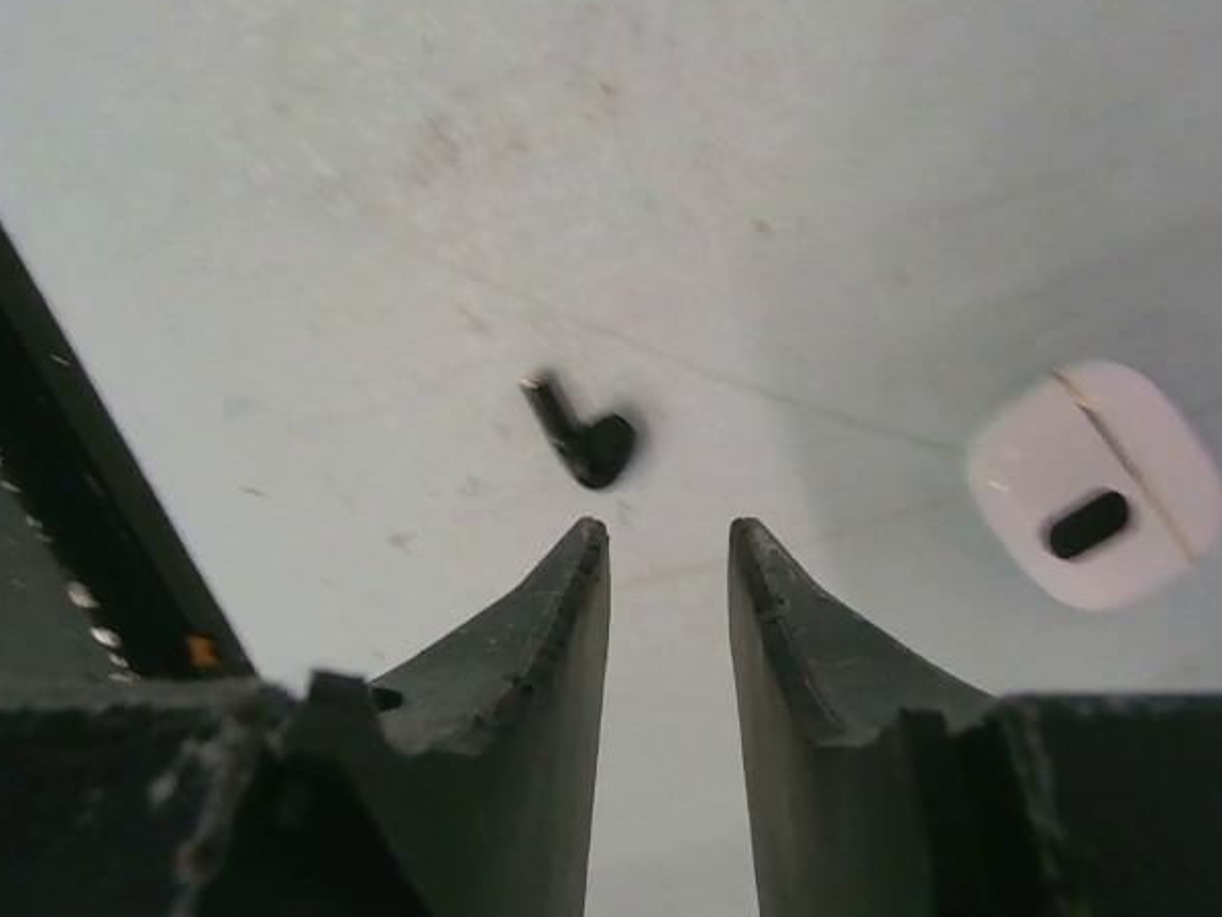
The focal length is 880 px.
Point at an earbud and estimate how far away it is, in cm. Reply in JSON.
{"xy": [583, 439], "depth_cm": 20.6}
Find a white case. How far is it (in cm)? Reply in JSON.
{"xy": [1098, 483], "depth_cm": 18.0}
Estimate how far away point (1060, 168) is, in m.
0.18
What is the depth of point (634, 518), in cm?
21.6
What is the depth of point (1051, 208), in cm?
18.5
